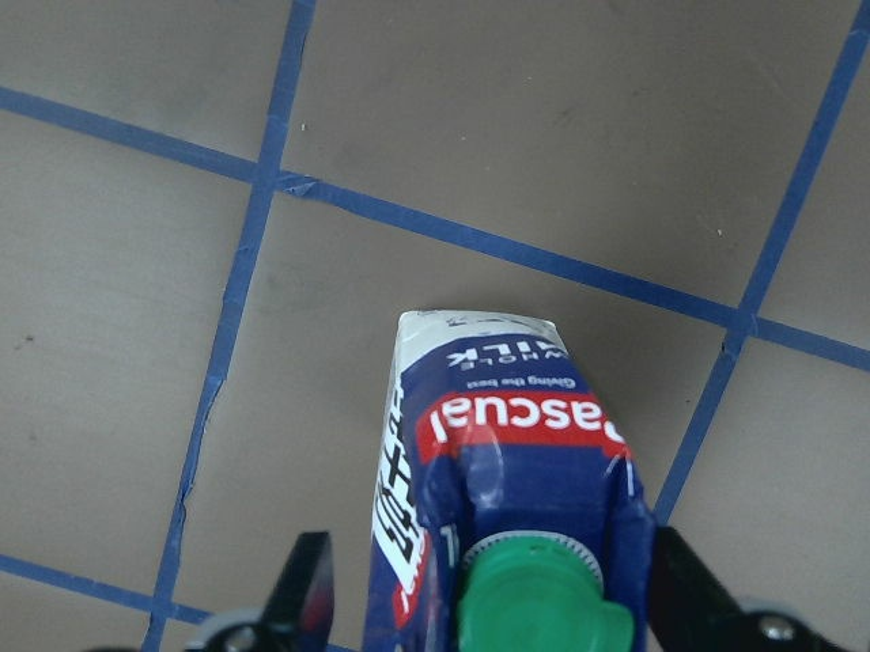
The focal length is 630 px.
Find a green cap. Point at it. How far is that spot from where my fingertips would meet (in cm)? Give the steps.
Where the fingertips would meet: at (484, 555), depth: about 16.0 cm
Green cap: at (530, 598), depth: about 12.3 cm
Ahead = object depth - fingertip depth = 12.3 - 16.0 = -3.7 cm
Right of the fingertips: about 0.6 cm
Down from the fingertips: about -0.5 cm
Straight-line distance = sqrt(ahead^2 + right^2 + down^2) = sqrt((-3.7)^2 + 0.6^2 + (-0.5)^2) = 3.8 cm
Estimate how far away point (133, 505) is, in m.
0.324
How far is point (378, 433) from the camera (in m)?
0.314
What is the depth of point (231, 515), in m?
0.325
